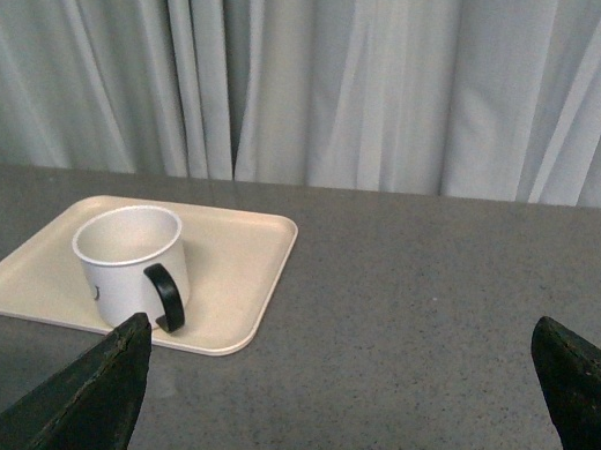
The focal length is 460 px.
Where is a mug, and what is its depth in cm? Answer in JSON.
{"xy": [127, 248], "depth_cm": 47.0}
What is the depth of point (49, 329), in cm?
43.6
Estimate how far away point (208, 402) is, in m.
0.366
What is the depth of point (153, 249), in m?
0.477
